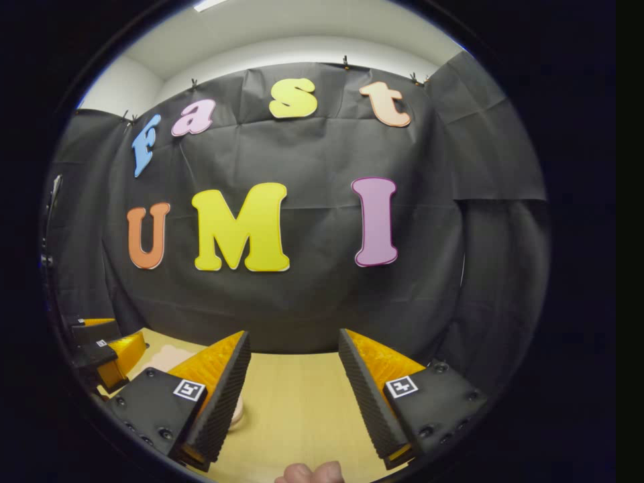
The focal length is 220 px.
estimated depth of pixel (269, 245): 27.4 in
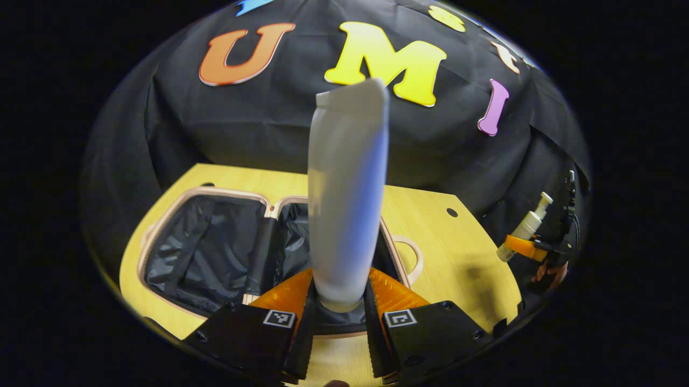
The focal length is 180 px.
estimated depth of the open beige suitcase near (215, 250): 8.1 in
